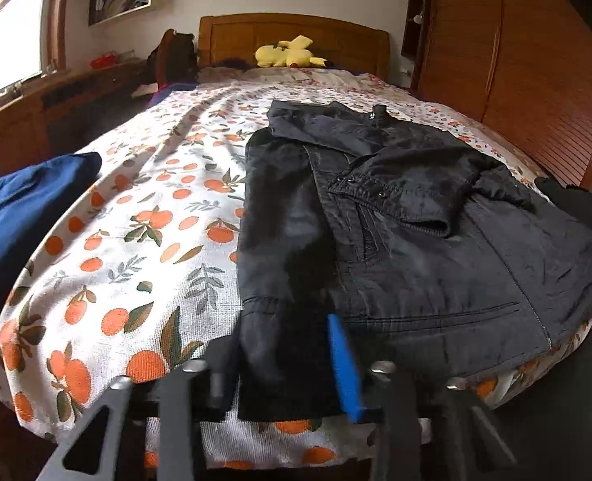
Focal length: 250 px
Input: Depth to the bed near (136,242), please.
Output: 19 centimeters
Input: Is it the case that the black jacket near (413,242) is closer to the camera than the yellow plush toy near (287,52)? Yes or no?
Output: yes
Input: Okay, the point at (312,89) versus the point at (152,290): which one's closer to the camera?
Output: the point at (152,290)
